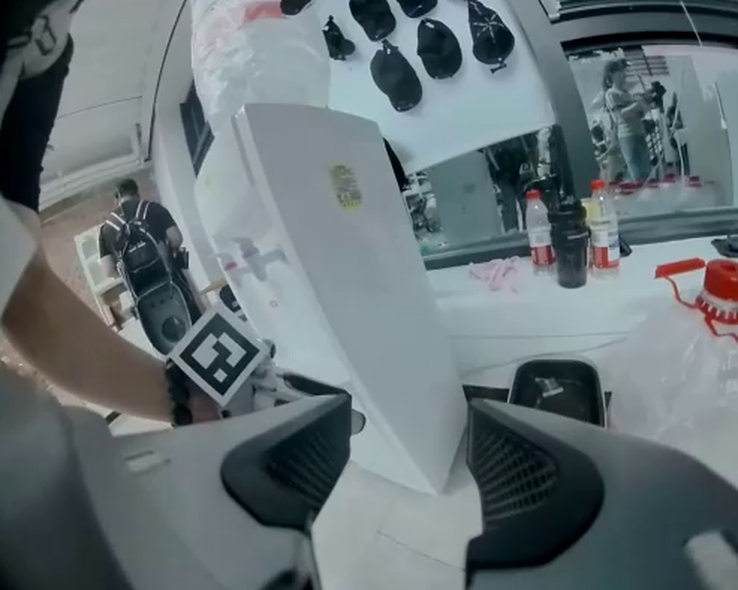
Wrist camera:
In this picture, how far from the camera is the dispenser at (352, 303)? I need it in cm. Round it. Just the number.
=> 32
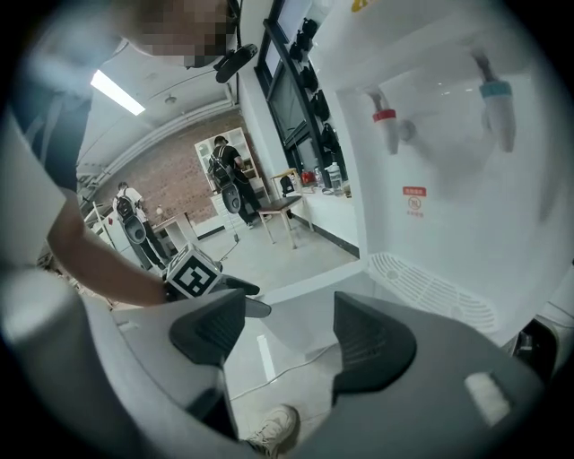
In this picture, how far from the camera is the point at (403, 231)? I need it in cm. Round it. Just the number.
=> 18
